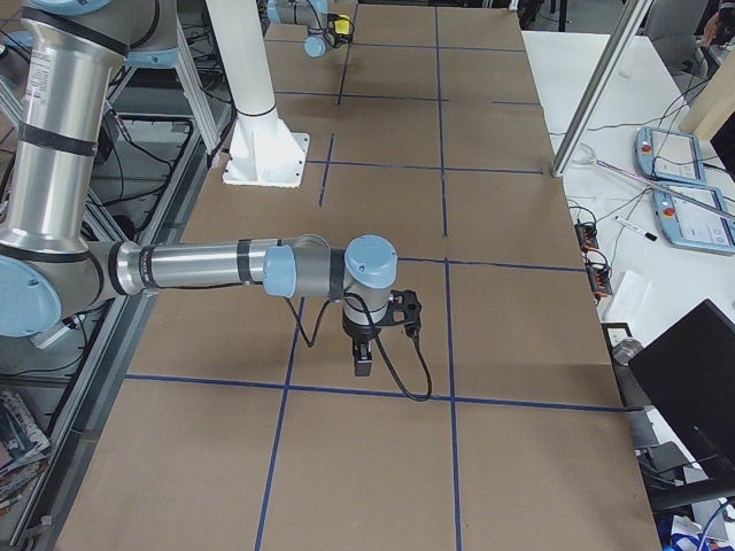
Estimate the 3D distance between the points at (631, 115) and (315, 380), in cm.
175.6
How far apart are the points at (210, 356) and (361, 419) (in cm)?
41.1
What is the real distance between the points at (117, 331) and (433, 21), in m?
2.119
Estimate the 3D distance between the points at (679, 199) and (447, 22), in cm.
133.1
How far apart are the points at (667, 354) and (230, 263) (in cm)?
88.5
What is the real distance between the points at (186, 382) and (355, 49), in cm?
160.1
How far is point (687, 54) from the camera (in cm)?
247.0
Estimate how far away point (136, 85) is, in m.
3.285
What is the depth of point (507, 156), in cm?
150.7
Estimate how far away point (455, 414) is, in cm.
98.6
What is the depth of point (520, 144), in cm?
155.2
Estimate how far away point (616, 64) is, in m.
1.096
